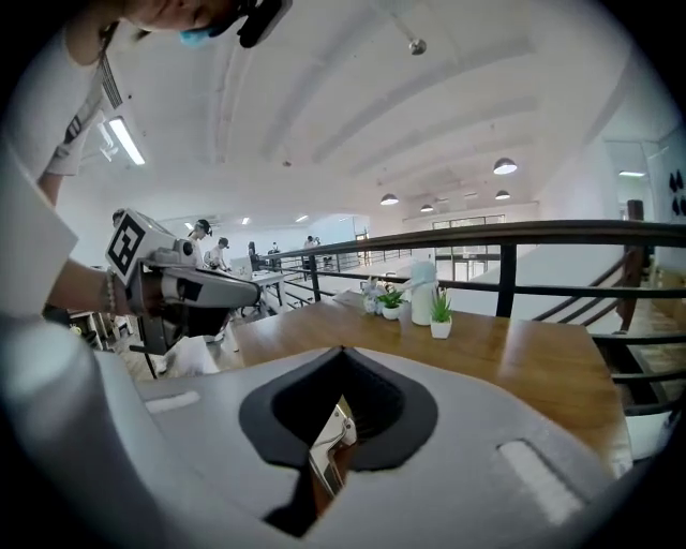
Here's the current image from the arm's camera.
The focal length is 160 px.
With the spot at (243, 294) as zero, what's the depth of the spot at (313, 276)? roughly 1.35 m
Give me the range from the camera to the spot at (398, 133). roughly 2.95 m
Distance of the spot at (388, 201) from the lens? roughly 4.16 m
